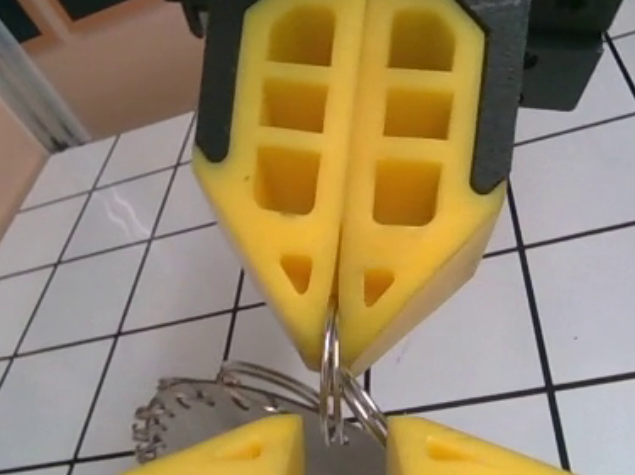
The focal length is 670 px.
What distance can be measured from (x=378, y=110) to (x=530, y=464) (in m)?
0.057

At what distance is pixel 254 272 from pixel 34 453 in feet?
1.374

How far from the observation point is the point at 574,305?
370 millimetres

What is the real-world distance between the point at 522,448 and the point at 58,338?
36.8cm

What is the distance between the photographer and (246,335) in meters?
0.456

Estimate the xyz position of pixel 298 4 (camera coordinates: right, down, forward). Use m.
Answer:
(-0.003, -0.038, 0.108)

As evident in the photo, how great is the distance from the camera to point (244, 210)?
106 millimetres

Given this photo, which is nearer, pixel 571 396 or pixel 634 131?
pixel 571 396

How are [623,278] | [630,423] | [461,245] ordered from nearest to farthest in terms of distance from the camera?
1. [461,245]
2. [630,423]
3. [623,278]

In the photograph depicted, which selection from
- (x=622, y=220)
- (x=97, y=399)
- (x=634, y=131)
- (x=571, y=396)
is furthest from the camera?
(x=97, y=399)

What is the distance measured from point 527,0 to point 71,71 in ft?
2.548

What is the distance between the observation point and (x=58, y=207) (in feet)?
2.245

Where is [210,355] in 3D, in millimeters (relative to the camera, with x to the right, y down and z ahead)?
(-72, 79, 457)

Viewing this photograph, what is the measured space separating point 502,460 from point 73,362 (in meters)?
0.481

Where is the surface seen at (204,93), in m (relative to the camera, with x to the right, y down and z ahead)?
(-0.018, -0.023, 0.109)

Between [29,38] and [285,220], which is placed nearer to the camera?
[285,220]

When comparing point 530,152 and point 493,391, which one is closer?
point 493,391

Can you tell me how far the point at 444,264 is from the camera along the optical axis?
10.4 centimetres

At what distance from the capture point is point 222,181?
10.7 centimetres

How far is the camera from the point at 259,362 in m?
0.435

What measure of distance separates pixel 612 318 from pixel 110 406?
0.323 metres

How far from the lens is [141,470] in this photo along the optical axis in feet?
0.251

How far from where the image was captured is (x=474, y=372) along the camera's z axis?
368mm
